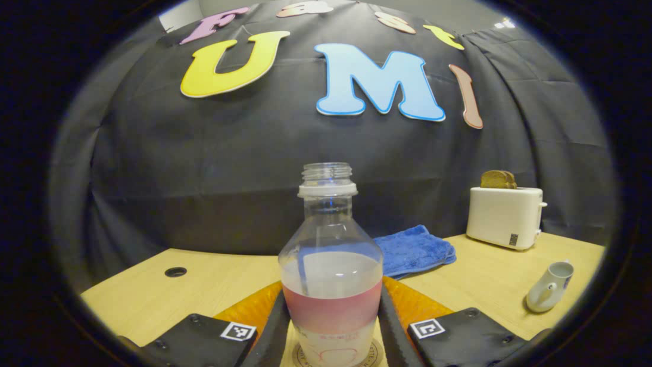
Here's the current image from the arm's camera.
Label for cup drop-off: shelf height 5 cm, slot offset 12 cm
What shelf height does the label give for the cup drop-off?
The label gives a shelf height of 5 cm.
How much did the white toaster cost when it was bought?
The photo doesn't show what the toaster cost, so I can't tell.
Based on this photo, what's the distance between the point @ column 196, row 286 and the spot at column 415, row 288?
About 414 mm.
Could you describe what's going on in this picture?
A gripper is positioned around a clear plastic bottle at a light wooden table, seen through a wide fisheye lens. A blue cloth, a white toaster with bread in it and a tipped-over cup are also on the table. Behind them hangs a dark curtain decorated with big colorful letters.
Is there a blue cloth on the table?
Yes, there is.
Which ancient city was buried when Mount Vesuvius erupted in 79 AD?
Pompeii, along with nearby Herculaneum
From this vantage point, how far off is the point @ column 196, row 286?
About 254 mm.
